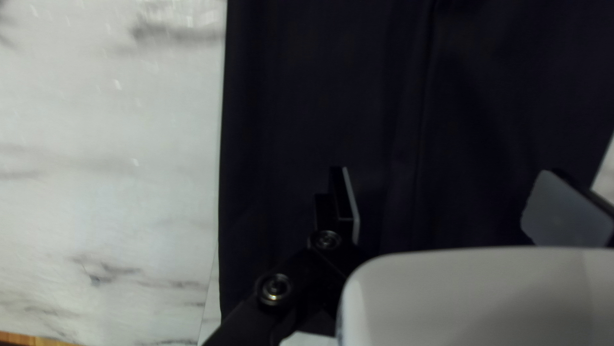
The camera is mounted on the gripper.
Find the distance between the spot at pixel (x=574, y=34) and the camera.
0.179 meters

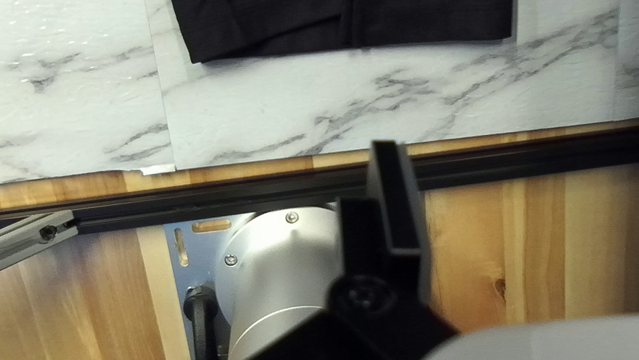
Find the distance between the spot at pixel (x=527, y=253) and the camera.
0.542 meters

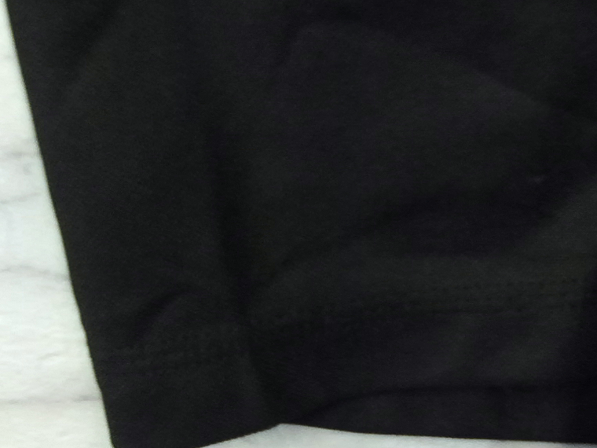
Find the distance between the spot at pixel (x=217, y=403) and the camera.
0.188 meters

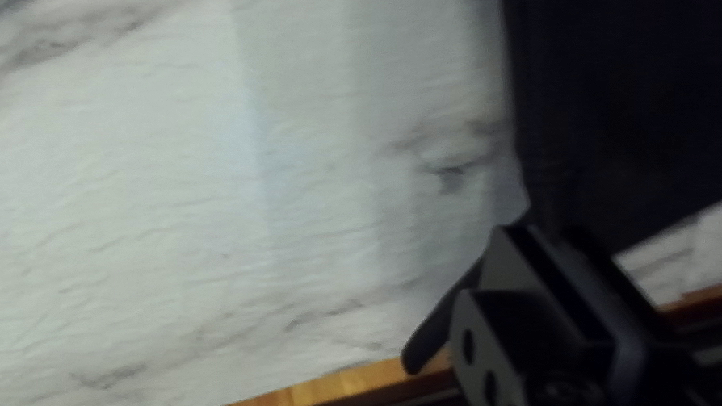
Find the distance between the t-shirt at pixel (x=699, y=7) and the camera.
0.236 meters

